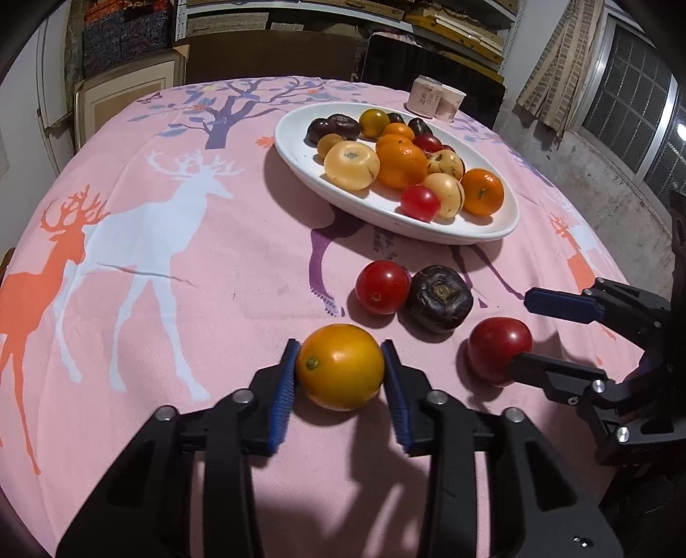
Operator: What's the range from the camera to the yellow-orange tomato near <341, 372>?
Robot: Relative to the camera, the yellow-orange tomato near <341, 372> sits at a depth of 3.7 in.
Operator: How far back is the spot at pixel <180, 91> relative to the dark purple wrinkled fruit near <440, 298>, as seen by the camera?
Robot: From the camera, the spot at pixel <180, 91> is more distant than the dark purple wrinkled fruit near <440, 298> by 8.9 in.
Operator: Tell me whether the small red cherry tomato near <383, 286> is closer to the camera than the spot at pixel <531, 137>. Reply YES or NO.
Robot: YES
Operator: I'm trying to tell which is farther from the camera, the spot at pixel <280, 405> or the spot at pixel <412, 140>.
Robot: Comparing the spot at pixel <412, 140> and the spot at pixel <280, 405>, the more distant object is the spot at pixel <412, 140>.
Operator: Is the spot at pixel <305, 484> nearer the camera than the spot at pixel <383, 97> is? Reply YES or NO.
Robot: YES
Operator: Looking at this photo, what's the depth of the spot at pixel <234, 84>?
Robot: The depth of the spot at pixel <234, 84> is 15.9 in.
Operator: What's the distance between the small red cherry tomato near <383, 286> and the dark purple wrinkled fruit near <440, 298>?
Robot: The distance separating the small red cherry tomato near <383, 286> and the dark purple wrinkled fruit near <440, 298> is roughly 1.4 in.
